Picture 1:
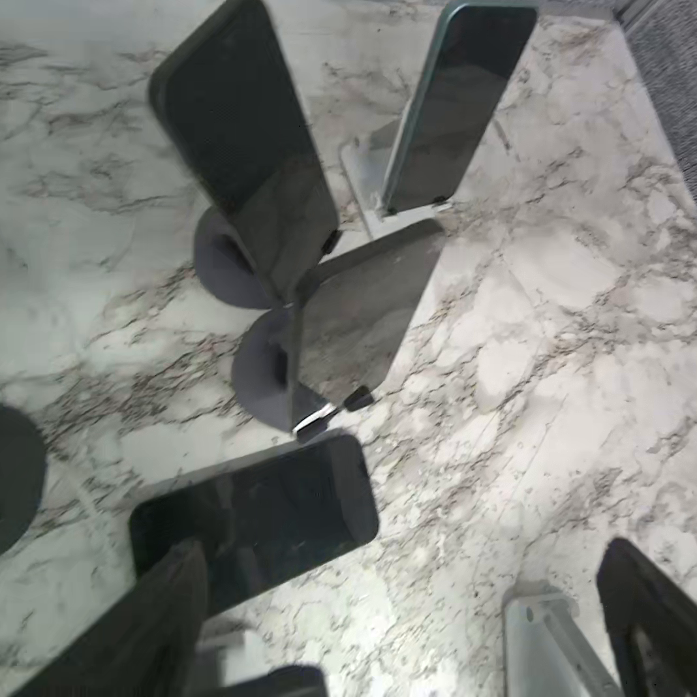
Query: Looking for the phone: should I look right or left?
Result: right
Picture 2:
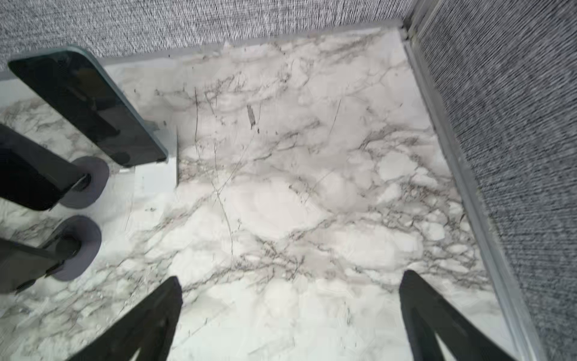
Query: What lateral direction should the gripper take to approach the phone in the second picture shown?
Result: left
